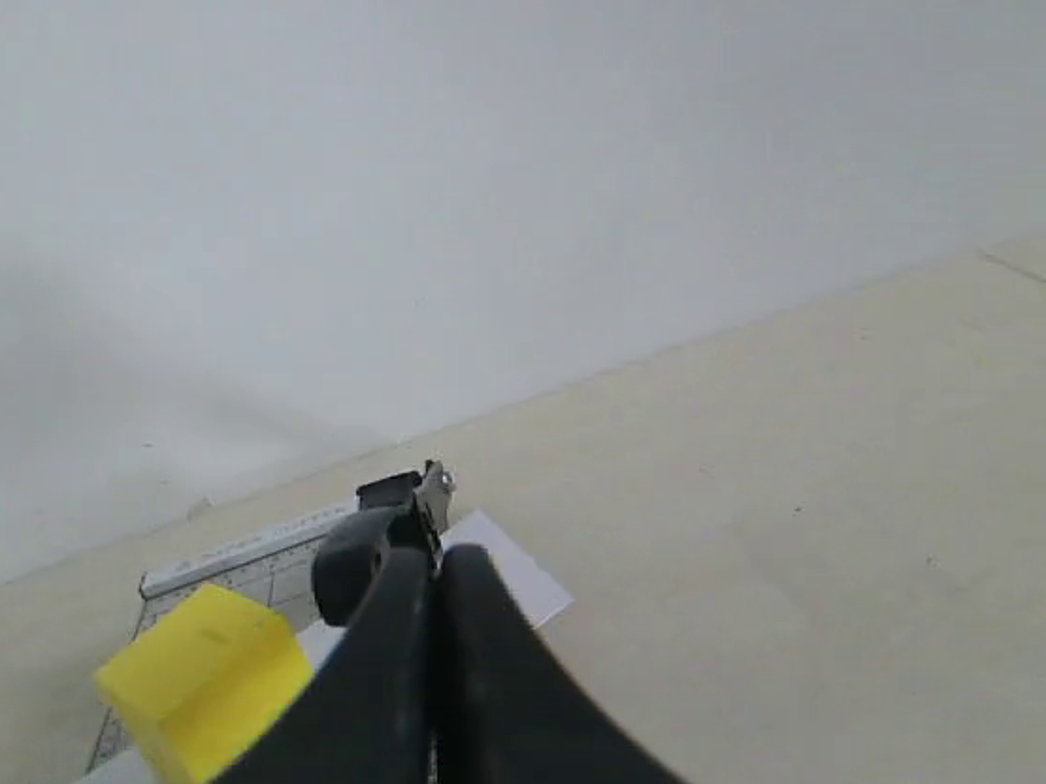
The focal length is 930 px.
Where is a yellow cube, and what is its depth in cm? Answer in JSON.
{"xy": [198, 686], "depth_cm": 34.8}
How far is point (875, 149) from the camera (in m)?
0.611
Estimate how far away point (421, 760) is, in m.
0.076
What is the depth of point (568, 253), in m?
0.628
